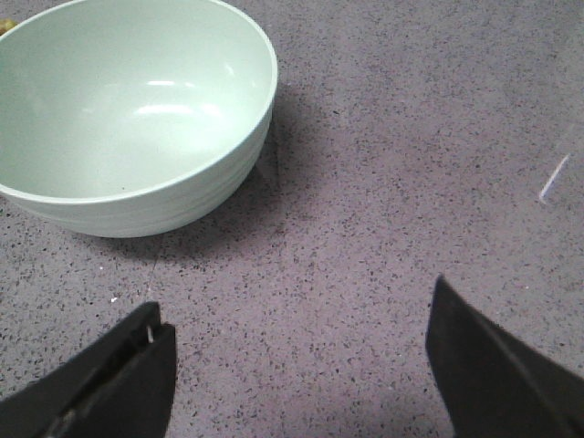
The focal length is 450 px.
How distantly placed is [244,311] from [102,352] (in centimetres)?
20.7

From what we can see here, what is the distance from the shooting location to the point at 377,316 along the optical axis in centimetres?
28.8

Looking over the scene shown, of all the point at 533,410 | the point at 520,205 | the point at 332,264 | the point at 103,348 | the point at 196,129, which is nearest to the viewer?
the point at 533,410

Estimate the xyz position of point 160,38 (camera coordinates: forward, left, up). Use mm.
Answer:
(357, 102, 134)

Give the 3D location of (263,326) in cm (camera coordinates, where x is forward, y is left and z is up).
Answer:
(28.5, 1.6, -7.5)

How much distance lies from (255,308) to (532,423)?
0.23 meters

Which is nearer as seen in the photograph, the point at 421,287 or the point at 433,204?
the point at 421,287

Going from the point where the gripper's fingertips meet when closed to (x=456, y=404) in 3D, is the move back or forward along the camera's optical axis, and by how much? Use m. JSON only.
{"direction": "back", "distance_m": 0.018}

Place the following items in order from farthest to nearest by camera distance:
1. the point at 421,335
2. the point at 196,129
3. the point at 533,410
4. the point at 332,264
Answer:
the point at 196,129 → the point at 332,264 → the point at 421,335 → the point at 533,410

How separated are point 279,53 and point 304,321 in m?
0.27

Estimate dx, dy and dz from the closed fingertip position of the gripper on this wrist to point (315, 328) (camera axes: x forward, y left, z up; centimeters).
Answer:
(16.7, -1.3, -4.4)

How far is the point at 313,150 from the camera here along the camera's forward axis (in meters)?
0.37

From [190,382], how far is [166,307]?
0.05m

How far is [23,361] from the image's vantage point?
10.78 inches

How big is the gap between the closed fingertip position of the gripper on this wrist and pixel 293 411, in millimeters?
163

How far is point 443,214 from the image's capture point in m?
0.33

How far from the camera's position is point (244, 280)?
30.2 centimetres

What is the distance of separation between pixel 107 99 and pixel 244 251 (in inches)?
6.69

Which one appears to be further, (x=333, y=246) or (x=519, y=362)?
(x=333, y=246)

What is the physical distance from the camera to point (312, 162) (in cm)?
36.0

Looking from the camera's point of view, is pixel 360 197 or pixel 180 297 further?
pixel 360 197

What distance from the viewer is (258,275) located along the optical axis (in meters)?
0.30

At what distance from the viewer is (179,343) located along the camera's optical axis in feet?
0.92

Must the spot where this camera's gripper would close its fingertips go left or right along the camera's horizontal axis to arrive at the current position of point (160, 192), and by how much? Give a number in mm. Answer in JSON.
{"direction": "left", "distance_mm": 68}

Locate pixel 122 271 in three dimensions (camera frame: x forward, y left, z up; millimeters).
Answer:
(307, 113, -43)

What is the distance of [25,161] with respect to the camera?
0.30 meters
